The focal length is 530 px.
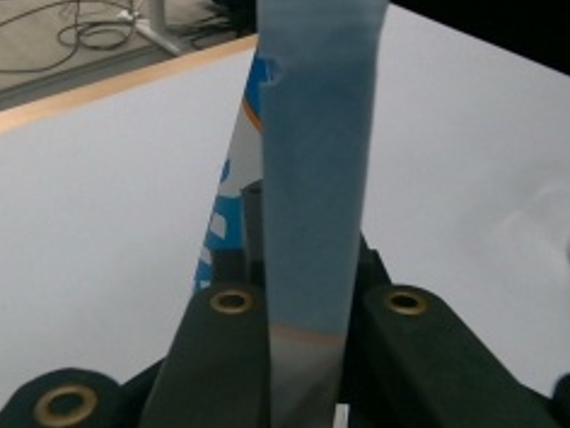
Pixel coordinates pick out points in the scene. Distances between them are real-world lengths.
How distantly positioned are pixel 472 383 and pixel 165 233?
0.27 m

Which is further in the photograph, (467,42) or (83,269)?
(467,42)

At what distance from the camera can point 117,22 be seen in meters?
2.09

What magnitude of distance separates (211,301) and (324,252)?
22 mm

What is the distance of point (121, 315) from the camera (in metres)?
0.26

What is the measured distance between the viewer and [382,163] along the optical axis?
0.39 m

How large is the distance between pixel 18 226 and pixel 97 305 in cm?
8.2

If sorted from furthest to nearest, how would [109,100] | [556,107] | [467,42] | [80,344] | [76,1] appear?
[76,1] > [467,42] > [556,107] > [109,100] > [80,344]

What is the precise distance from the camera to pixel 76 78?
176.6cm

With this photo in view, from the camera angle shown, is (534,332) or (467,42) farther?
(467,42)

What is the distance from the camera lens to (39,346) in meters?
0.24

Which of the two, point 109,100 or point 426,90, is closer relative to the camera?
point 109,100

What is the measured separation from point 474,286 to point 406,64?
0.906 ft

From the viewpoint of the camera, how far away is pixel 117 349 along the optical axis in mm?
247

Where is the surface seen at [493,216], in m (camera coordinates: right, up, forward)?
(0.137, -0.002, 0.354)

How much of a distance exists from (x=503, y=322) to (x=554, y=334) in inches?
1.03

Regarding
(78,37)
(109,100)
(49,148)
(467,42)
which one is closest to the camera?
(49,148)

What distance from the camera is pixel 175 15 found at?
211.3 cm

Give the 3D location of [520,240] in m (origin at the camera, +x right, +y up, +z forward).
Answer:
(0.148, -0.017, 0.338)

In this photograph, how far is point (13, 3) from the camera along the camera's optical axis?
216.6cm

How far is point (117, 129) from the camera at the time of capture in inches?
15.29

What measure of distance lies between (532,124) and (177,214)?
1.005 feet

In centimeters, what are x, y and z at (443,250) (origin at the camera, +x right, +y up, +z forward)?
(9.5, -2.2, 32.4)
